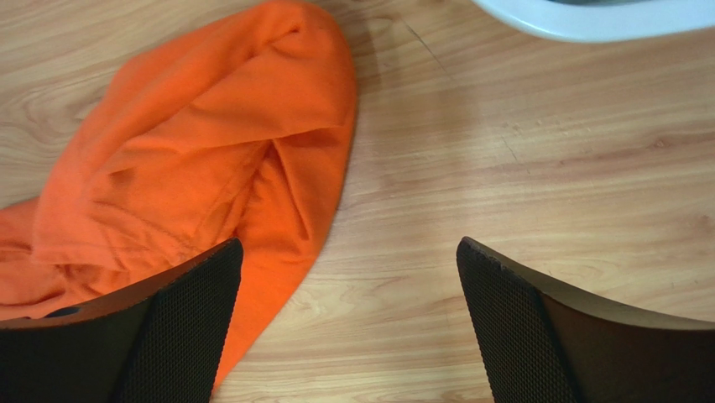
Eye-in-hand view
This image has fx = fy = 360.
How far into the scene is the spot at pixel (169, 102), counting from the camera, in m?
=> 0.224 m.
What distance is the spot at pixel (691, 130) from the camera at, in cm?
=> 21.0 cm.
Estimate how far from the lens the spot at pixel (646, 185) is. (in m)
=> 0.222 m.
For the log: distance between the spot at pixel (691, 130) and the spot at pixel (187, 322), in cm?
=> 27.7 cm.
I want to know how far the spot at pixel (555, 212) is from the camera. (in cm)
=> 23.7 cm.
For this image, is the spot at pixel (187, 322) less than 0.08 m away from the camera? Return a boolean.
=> False
